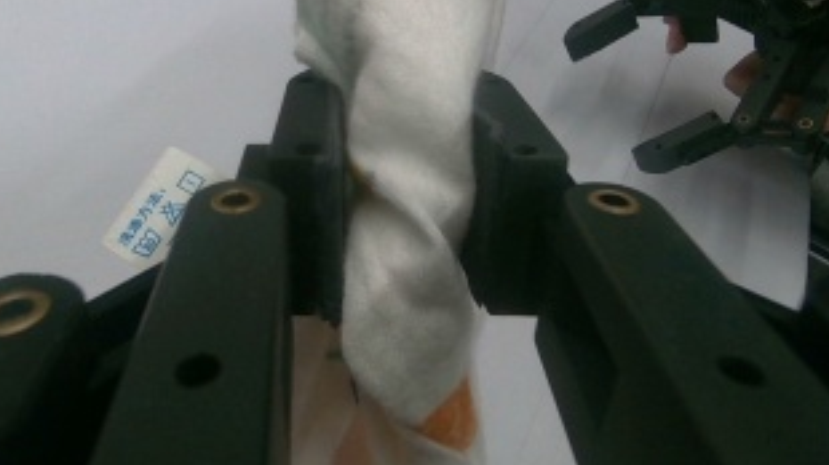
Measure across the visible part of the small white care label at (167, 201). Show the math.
Real size ≈ 5.5 cm
Opposite edges: (125, 257), (198, 161)
Apparent size = sqrt((198 - 125)^2 + (257 - 161)^2) = 121 px
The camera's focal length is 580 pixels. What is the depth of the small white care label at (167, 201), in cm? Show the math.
Distance = focal length * real size / apparent size = 580 * 5.5 / 121 = 26.4 cm
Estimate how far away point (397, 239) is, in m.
0.091
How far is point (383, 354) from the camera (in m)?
0.090
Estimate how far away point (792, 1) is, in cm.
26.1
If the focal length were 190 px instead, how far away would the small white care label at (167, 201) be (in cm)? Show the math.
Distance = focal length * real size / apparent size = 190 * 5.5 / 121 = 8.6 cm
